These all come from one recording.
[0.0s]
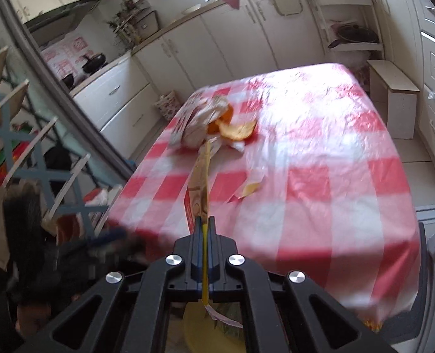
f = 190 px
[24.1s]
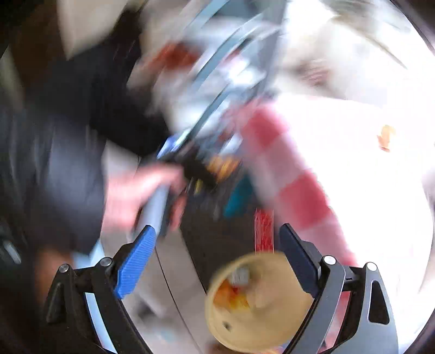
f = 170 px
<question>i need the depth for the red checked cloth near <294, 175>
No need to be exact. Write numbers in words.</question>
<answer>Fifteen centimetres.</answer>
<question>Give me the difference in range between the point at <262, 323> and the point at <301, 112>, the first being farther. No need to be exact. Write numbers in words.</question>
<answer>Seven centimetres.</answer>
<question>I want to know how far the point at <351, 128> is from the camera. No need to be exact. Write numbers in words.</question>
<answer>Nineteen centimetres.</answer>
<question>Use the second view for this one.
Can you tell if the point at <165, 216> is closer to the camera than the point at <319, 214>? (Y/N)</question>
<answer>N.</answer>
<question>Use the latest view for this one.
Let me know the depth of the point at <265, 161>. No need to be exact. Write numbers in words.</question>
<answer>Seventeen centimetres.</answer>
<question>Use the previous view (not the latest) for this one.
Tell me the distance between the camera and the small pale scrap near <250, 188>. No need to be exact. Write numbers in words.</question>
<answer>Twenty-five centimetres.</answer>
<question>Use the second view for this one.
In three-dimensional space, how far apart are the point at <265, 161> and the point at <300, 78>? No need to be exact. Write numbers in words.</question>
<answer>One hundred fifty-three centimetres.</answer>
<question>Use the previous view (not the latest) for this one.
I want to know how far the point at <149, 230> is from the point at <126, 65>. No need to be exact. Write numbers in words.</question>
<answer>One hundred sixty-six centimetres.</answer>
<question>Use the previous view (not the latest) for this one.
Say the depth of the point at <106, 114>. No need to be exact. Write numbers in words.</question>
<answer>One hundred twenty-three centimetres.</answer>
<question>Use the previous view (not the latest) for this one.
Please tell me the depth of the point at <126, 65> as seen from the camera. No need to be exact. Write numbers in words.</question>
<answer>One hundred thirty-four centimetres.</answer>
